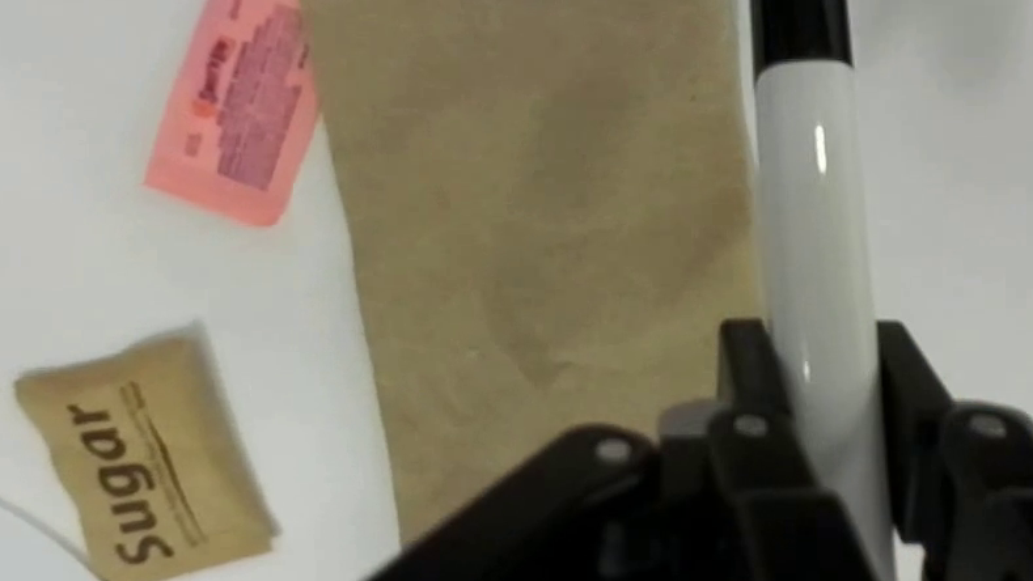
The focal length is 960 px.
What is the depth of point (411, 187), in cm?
24.9
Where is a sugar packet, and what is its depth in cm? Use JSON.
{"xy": [145, 459], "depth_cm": 25.2}
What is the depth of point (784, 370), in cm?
15.6
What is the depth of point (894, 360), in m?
0.151
